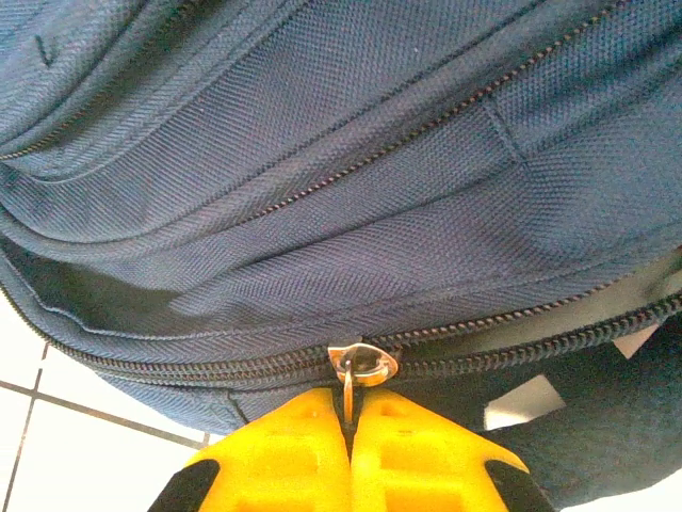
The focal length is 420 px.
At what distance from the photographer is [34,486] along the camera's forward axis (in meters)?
0.197

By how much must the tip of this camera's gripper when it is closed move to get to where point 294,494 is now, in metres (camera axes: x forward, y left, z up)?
(-0.035, 0.008, 0.002)

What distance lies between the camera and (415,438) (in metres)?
0.071

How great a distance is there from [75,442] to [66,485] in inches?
0.76

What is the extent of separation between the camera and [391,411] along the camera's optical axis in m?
0.080

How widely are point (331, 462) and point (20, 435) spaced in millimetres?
217

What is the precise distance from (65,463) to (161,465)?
53 millimetres

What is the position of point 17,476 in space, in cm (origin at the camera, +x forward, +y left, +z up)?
(20.1, 15.6, -10.4)

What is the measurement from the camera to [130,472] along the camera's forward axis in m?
0.184

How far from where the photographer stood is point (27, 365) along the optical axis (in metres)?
0.210

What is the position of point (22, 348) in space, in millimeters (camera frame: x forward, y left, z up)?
(212, 162, -45)

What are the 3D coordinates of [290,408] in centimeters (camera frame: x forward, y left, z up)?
(8.2, 1.0, -2.9)

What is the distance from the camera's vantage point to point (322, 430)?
7.3 cm

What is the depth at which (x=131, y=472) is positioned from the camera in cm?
18.4

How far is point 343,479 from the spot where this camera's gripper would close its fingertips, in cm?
3.4

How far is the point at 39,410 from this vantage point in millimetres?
204

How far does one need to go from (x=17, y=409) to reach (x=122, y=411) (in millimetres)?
64

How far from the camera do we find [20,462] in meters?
0.202

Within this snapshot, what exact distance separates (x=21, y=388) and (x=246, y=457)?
0.677 feet
